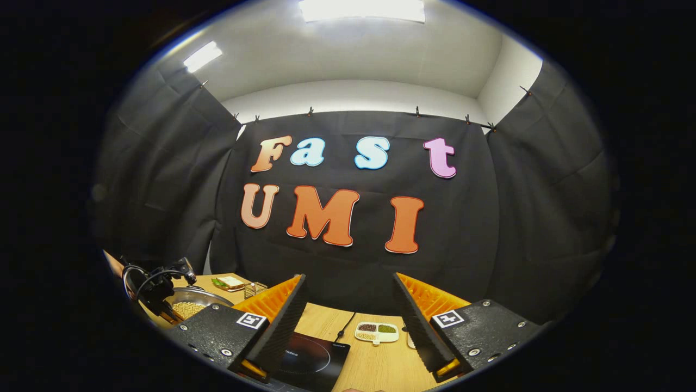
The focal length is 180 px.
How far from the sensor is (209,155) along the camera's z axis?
85.6cm

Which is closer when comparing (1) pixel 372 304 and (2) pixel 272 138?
(1) pixel 372 304

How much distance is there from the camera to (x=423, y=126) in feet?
2.520

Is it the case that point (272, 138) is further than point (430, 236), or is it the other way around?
point (272, 138)

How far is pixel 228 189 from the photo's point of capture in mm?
954

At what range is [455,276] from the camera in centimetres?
63.6

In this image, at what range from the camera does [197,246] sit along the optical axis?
79.2 centimetres

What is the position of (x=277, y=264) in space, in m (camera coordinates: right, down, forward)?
(-0.340, 0.294, 0.818)

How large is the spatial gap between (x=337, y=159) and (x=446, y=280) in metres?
0.811

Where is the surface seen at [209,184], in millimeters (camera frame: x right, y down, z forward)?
(-873, -204, 887)

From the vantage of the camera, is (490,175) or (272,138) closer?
(490,175)

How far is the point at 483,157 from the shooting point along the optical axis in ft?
2.206

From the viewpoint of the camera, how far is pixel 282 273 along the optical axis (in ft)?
2.641

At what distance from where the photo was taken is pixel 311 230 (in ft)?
2.624

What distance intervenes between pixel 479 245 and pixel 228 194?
55.51 inches

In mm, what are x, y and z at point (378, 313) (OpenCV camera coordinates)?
(147, 510, 678)

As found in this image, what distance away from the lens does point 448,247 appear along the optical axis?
0.664 m

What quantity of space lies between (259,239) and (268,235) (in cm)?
7.5

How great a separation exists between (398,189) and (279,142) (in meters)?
0.735

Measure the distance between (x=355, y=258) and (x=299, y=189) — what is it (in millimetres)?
454

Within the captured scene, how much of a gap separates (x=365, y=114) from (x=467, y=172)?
63.6 centimetres
